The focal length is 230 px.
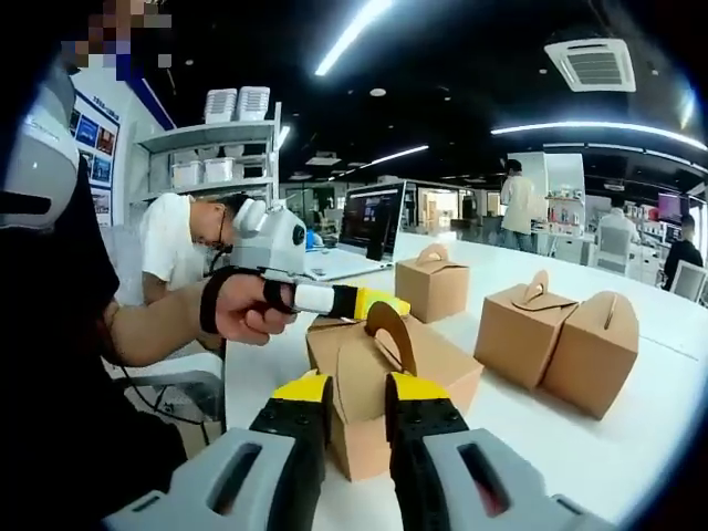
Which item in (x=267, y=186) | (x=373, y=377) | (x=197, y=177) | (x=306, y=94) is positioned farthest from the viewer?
(x=306, y=94)

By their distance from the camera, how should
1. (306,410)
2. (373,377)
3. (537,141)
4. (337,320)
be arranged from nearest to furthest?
(306,410) < (373,377) < (337,320) < (537,141)

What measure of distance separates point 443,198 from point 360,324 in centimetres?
517.4

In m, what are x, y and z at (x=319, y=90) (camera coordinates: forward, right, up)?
(2.510, -0.554, 2.459)

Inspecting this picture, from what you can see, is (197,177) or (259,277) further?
(197,177)

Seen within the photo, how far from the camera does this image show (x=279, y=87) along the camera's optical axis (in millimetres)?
2316

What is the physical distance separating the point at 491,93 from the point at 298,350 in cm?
357.0

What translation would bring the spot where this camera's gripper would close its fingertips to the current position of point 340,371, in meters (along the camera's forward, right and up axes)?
(0.002, -0.023, -0.008)

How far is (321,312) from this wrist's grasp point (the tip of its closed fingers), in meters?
0.078

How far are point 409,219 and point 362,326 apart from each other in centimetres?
490.9

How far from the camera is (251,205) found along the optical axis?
0.695 feet

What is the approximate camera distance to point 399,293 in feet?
1.344

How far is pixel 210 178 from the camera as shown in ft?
5.508

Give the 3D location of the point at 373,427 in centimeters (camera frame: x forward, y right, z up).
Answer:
(10.0, 0.8, -8.5)

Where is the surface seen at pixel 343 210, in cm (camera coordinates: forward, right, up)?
(94.1, -6.4, 23.1)

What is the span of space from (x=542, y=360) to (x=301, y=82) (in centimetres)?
340.2

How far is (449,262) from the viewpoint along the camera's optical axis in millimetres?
369

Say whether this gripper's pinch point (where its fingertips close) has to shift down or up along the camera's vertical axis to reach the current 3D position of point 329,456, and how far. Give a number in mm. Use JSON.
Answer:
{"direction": "down", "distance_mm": 93}

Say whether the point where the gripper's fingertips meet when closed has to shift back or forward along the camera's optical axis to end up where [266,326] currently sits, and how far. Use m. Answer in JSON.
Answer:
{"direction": "forward", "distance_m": 0.083}

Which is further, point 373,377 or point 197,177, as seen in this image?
point 197,177

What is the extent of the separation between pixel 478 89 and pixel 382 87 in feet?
4.344

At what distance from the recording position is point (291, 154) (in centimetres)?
489.1

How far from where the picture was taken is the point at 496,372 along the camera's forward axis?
21.6 centimetres

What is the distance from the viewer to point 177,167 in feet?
4.714

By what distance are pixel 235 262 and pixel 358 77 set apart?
10.345ft

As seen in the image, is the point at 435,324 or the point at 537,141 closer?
the point at 435,324

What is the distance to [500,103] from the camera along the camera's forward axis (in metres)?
2.262
